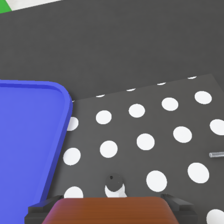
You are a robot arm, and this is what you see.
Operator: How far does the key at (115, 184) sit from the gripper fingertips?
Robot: 1.3 inches.
